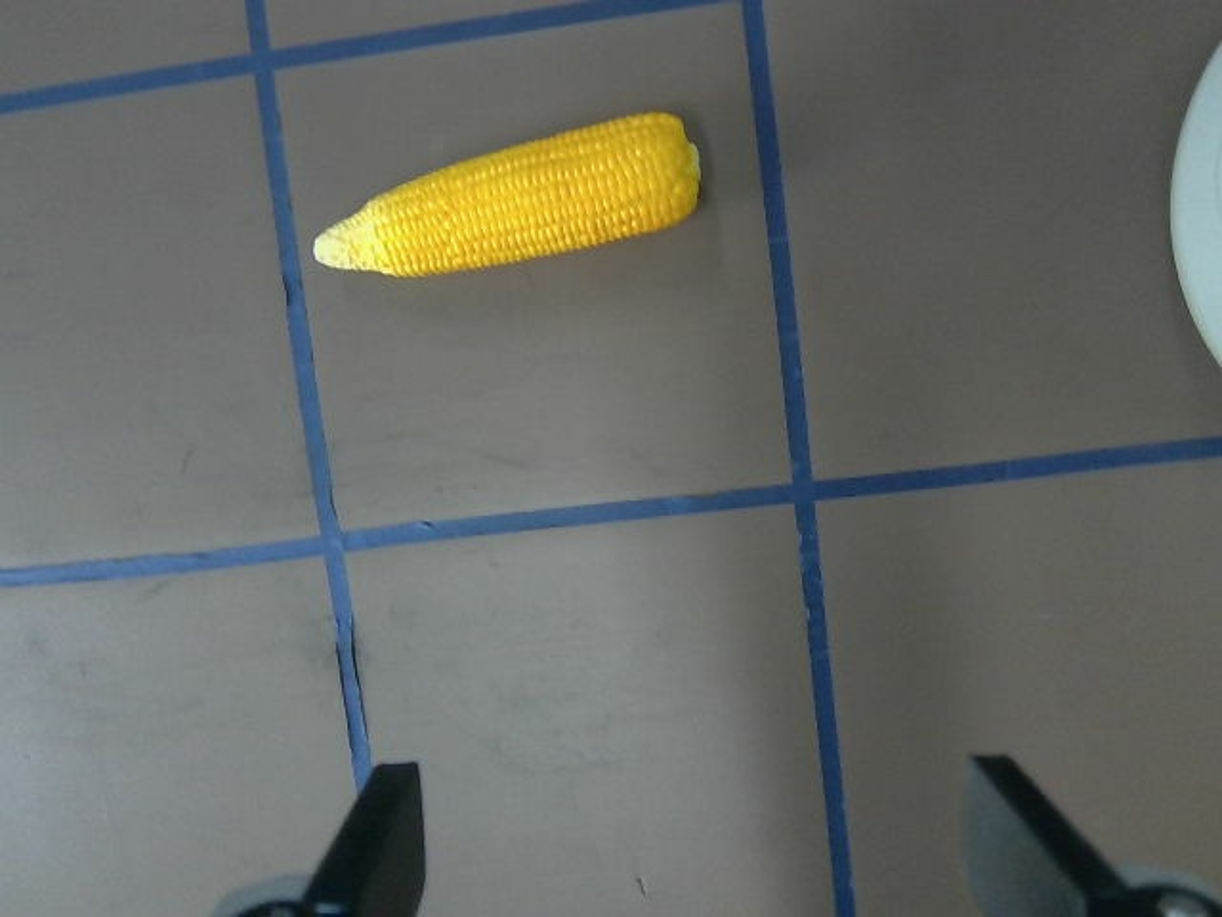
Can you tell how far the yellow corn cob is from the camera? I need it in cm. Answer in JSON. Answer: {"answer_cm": 38.0}
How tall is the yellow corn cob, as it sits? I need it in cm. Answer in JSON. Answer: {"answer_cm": 4.7}
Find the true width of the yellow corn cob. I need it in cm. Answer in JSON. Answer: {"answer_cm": 4.7}
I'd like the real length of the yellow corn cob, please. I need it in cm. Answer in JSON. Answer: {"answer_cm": 18.2}
